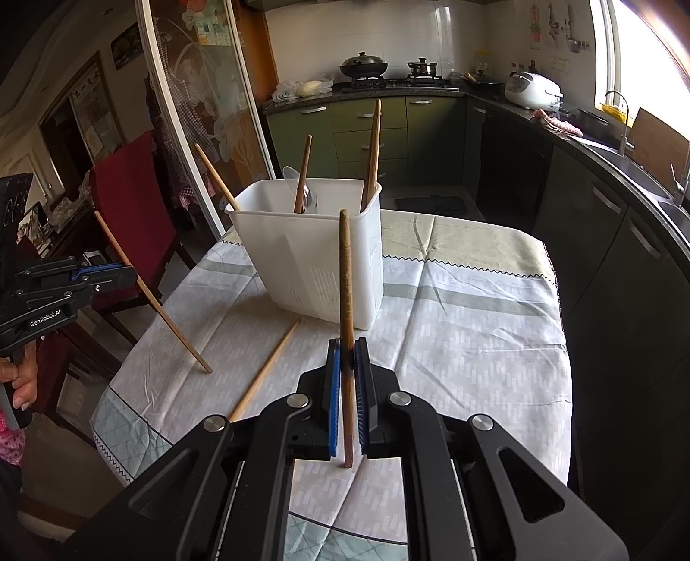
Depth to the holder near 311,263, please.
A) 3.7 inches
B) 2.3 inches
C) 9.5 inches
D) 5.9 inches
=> C
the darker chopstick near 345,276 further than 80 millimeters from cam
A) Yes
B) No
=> A
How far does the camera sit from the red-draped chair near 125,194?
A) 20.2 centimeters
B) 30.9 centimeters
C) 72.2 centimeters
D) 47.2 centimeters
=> C
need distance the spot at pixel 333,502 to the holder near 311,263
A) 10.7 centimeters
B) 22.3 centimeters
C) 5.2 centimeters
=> B
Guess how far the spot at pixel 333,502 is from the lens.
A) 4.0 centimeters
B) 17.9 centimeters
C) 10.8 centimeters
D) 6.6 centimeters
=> B
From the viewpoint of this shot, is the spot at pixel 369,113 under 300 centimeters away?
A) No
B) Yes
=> B
